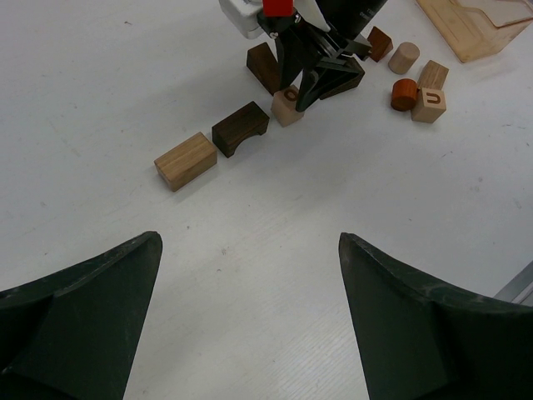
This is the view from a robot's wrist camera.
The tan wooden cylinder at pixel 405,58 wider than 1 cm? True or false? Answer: True.
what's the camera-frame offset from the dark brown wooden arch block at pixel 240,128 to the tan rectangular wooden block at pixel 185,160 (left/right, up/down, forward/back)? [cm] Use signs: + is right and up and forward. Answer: [-5.5, -3.7, -2.2]
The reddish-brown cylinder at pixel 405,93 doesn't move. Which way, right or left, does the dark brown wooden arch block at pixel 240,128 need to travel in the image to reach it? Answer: right
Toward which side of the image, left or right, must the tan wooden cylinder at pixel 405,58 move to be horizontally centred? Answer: left
